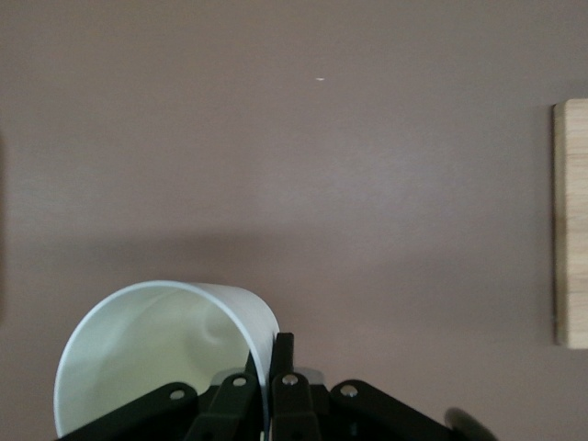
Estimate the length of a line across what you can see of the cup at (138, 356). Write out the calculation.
Physical size ≈ 7.8 cm
Edges: (59, 360), (270, 352)
Size in pixels = √((270 − 59)² + (360 − 352)²) = 211 px
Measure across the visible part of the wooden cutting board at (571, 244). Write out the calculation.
Physical size ≈ 23.4 cm
Edges: (571, 100), (571, 347)
Size in pixels = 347 − 100 = 247 px
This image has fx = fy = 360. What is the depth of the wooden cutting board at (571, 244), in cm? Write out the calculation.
Distance = focal length × physical size / size in pixels = 360 × 23.4 / 247 = 34.1 cm
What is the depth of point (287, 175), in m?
0.344
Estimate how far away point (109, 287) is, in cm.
34.6
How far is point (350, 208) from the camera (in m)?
0.345
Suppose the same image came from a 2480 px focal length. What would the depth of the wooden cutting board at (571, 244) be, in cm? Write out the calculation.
Distance = focal length × physical size / size in pixels = 2480 × 23.4 / 247 = 234.9 cm
